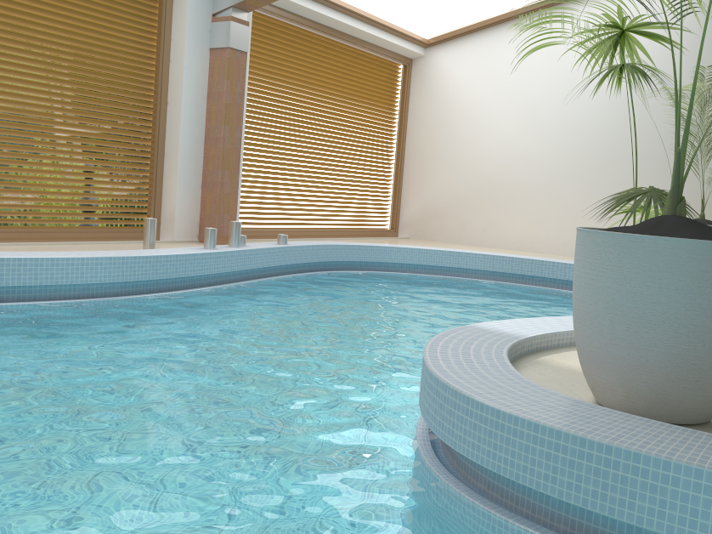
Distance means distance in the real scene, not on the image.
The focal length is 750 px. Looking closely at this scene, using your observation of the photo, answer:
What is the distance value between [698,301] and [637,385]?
351 millimetres

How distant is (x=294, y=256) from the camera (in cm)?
829

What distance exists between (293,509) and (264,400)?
3.78 ft

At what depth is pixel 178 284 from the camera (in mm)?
6572

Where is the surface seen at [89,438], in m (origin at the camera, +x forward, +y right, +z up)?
(2.76, -0.98, -0.63)

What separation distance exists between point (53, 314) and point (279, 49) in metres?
6.17

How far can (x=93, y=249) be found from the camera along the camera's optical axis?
22.7ft

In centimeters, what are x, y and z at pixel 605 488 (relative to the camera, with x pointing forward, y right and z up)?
(211, 69, -61)

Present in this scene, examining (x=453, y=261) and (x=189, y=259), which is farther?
(x=453, y=261)

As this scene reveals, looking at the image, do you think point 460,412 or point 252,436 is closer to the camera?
point 460,412

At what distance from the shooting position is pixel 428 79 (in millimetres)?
12475

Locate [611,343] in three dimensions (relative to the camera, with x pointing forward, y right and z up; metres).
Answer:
(2.59, 0.87, -0.26)

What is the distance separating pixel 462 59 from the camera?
477 inches

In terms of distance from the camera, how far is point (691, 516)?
1.98 metres

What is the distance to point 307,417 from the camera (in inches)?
127

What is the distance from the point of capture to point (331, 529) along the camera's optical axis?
7.17ft

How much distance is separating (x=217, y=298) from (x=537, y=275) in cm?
440

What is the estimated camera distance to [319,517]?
2.26 metres

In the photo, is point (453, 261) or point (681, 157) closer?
point (681, 157)

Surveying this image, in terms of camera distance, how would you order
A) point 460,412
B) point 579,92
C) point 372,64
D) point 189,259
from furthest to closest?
point 372,64, point 579,92, point 189,259, point 460,412

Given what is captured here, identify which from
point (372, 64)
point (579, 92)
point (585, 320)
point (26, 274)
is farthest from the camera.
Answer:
point (372, 64)

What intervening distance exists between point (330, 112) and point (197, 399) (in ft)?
27.6

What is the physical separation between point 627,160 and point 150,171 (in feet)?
21.9
